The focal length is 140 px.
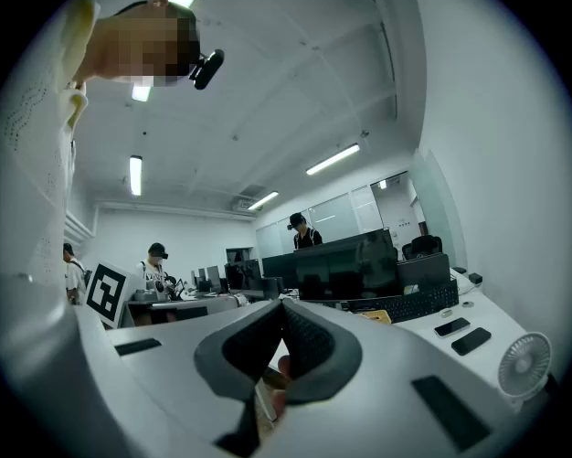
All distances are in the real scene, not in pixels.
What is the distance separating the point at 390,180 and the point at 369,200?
66.8 centimetres

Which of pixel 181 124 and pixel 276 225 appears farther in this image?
pixel 276 225

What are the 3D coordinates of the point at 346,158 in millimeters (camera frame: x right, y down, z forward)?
(1474, -1708, 2982)

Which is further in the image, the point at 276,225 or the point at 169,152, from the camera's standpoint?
the point at 276,225

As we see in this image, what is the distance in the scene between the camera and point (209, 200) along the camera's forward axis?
13.228 feet

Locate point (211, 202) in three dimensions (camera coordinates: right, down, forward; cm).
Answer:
(-239.2, -85.8, 406.6)

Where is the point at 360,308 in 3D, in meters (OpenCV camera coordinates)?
(0.468, 0.497, 0.732)

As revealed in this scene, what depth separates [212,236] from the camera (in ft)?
13.388

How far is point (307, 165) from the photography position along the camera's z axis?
136.36 inches

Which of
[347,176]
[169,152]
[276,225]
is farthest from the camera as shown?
[276,225]

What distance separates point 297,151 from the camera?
119.21 inches

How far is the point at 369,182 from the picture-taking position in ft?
8.859

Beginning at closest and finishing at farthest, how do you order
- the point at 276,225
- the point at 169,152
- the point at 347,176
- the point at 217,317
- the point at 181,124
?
the point at 217,317, the point at 181,124, the point at 169,152, the point at 347,176, the point at 276,225

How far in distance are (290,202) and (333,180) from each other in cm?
138.6

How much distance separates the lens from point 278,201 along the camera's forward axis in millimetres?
4319

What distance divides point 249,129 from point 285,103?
787 millimetres

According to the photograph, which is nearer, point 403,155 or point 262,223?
point 403,155

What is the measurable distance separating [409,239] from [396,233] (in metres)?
0.326

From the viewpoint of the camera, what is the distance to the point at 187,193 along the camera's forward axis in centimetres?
339.8

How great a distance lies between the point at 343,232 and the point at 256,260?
2.489m

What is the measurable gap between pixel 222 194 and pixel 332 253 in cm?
415.0

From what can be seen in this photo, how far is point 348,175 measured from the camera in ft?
9.809

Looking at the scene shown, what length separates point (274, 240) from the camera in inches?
174.81
